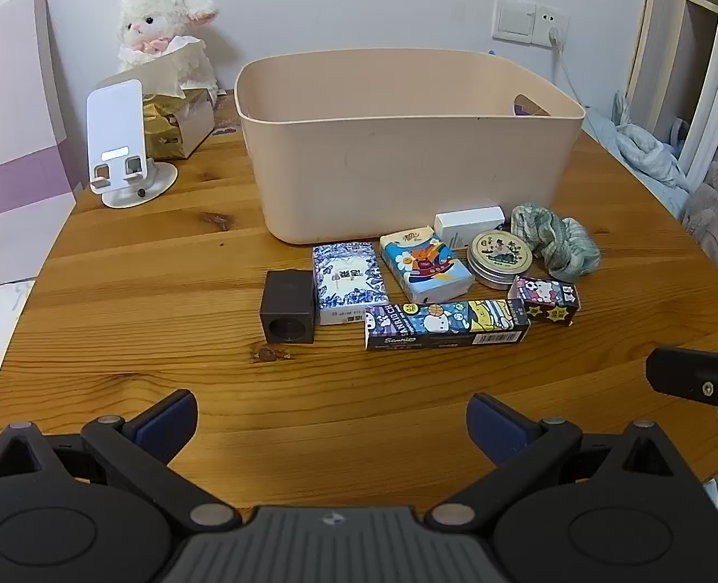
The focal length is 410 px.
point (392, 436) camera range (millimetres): 231
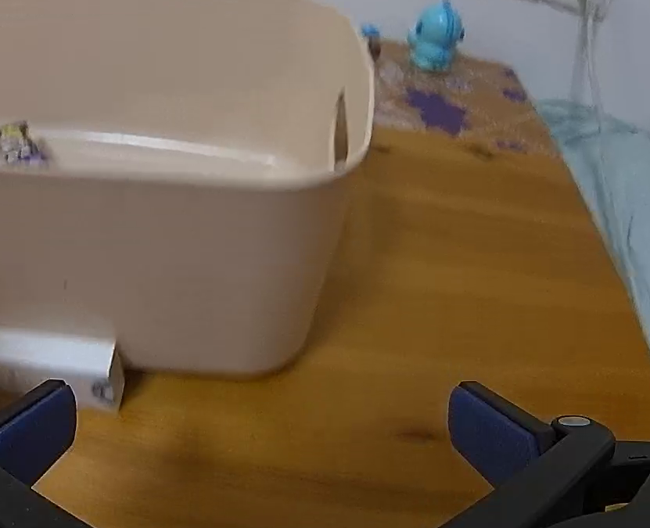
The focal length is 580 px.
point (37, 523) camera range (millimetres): 60
